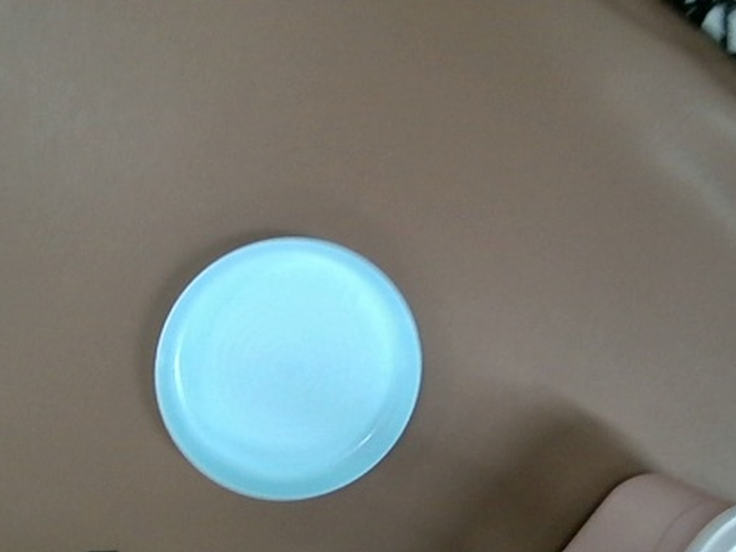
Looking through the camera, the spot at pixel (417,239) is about 522 millimetres away.
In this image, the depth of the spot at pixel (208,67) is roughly 483 millimetres.
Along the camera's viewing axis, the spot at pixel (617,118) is 551 millimetres out.
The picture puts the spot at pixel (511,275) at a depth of 540 millimetres.
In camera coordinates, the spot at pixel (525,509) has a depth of 555 millimetres.
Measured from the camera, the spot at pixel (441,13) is 516 millimetres away.
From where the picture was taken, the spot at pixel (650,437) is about 575 millimetres away.
